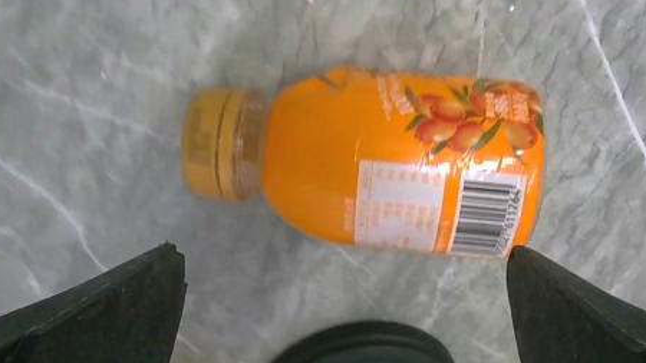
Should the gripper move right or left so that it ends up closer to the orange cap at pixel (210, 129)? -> left
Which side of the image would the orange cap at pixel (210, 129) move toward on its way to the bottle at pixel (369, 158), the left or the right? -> right
